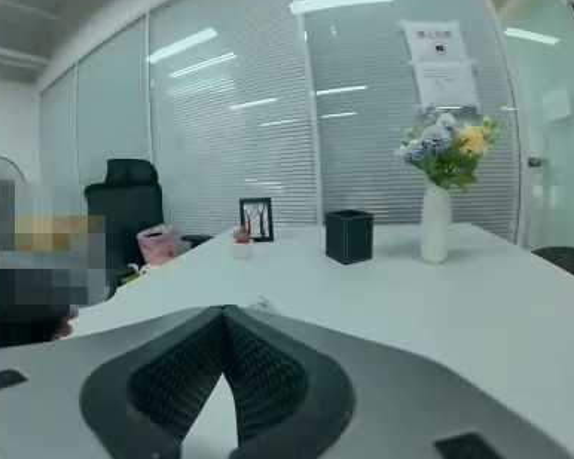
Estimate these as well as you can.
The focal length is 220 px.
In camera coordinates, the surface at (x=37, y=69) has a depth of 124.3 cm.
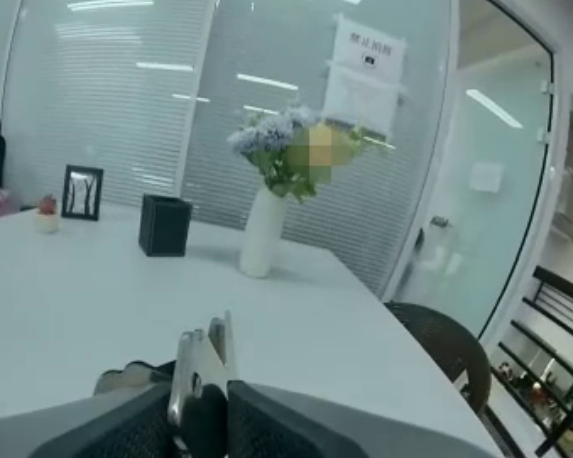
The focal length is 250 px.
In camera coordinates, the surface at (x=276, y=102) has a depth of 102.7 cm.
